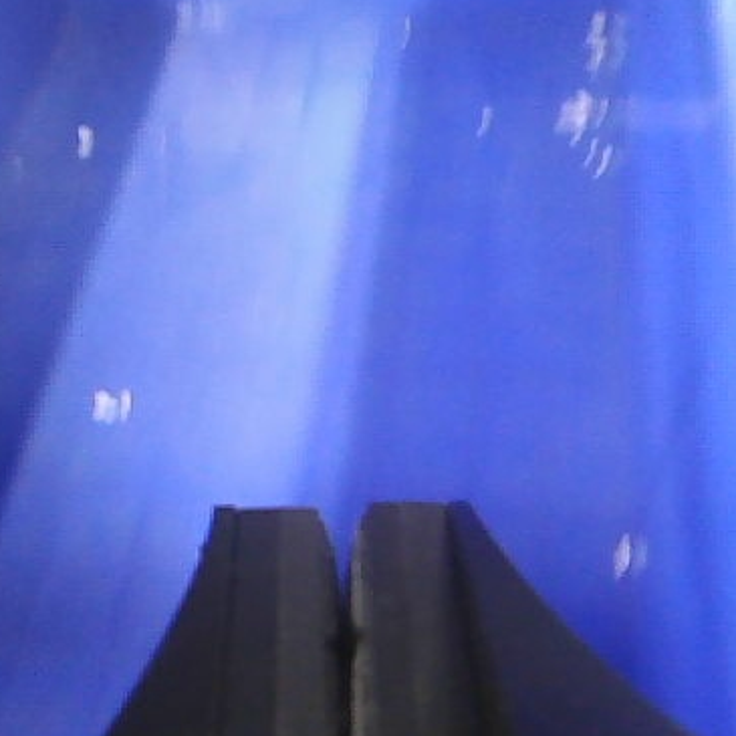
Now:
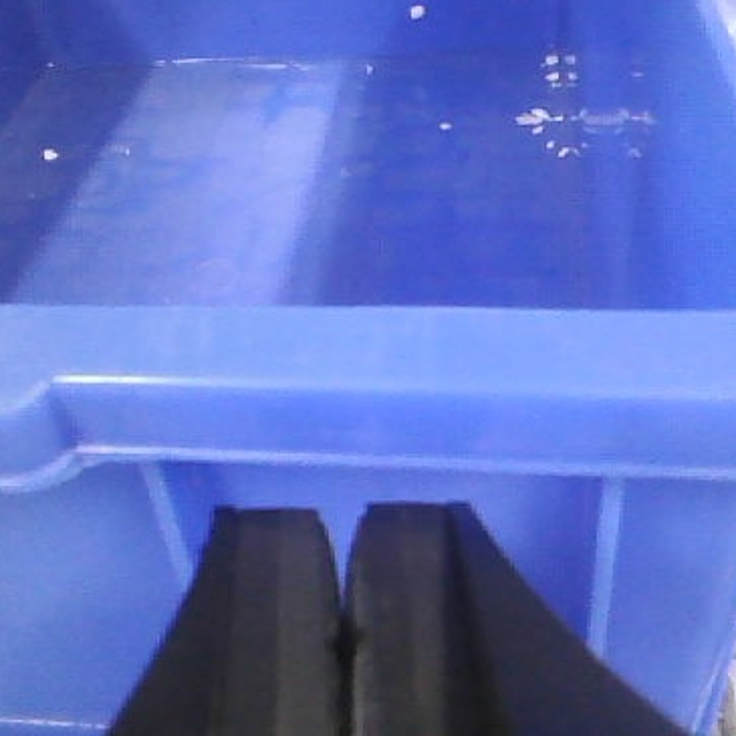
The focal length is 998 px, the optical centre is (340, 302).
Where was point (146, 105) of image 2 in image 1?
[177, 70]
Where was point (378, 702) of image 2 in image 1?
on the gripper
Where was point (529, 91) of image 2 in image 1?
[574, 66]
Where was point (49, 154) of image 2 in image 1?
[84, 133]
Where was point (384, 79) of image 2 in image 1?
[422, 50]
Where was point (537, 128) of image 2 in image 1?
[580, 124]
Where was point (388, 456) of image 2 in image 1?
out of view
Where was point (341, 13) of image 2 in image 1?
out of view
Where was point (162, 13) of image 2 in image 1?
out of view
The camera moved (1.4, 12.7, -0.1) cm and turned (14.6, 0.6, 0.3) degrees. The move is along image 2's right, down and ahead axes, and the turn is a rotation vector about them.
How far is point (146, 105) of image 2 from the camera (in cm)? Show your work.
In image 1: (177, 70)
Lens distortion: small
Without the rotation = (177, 70) rotated by (-14.6, -0.6, -0.3) degrees = (170, 329)
Shift in y = 329 − 105 = 224 px
Pixels from centre = 329 − 302 = 27 px
Depth = (focal length × move down − pixels from centre × move ahead) ÷ shift = (998 × 12.7 − 27 × (-0.1)) ÷ 224 = (12674.6 − (-2.7)) ÷ 224 = 12677.3 ÷ 224 = 56.6 cm
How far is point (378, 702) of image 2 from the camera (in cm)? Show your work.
In image 1: it moves with the camera, so can't triangulate
Depth ≈ 8.3 cm
